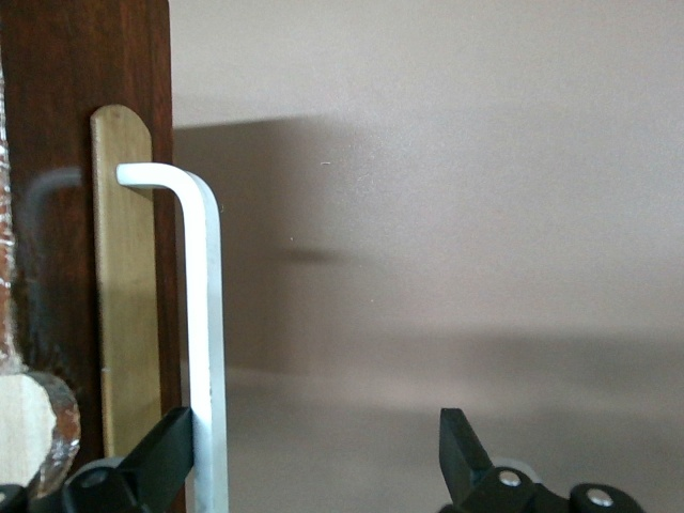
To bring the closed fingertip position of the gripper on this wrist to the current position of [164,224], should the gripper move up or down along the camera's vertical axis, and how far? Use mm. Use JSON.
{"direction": "up", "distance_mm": 77}

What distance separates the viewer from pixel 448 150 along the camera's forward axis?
10.20 inches

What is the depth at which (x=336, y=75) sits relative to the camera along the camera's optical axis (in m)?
0.27

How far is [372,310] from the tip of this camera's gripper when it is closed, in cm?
11.8

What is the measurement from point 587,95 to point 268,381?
0.27m

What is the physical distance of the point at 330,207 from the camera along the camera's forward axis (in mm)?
277

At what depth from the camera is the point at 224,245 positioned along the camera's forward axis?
294 millimetres

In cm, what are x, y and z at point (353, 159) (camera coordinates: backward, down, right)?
(-27.2, -6.7, 0.5)

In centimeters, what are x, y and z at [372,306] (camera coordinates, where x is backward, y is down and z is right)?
(-27.5, 3.0, 1.8)

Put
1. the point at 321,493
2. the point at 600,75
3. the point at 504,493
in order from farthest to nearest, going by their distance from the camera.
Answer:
the point at 321,493
the point at 600,75
the point at 504,493

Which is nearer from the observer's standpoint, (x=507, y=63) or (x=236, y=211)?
(x=507, y=63)

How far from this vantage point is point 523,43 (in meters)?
0.25

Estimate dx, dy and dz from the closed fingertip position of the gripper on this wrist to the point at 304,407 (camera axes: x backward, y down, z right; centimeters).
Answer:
(-12.4, 4.0, -1.8)

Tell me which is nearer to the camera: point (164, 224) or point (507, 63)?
point (164, 224)

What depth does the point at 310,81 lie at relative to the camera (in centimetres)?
27.4

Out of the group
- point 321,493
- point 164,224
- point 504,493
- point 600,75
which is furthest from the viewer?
point 321,493

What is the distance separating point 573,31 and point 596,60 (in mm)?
22

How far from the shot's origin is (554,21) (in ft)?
0.80

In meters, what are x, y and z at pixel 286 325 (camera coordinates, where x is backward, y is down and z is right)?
(-0.288, 0.045, -0.041)

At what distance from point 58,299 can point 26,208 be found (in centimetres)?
2.9

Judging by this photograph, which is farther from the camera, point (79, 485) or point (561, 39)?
point (561, 39)

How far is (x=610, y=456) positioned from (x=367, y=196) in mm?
219

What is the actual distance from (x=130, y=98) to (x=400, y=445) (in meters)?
0.25

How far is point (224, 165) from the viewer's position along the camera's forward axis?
29.1 cm

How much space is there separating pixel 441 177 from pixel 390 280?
7.3 centimetres

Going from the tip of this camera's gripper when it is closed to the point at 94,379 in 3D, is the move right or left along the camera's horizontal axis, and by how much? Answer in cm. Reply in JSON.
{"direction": "left", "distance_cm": 7.5}

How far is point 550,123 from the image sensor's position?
24.6 cm
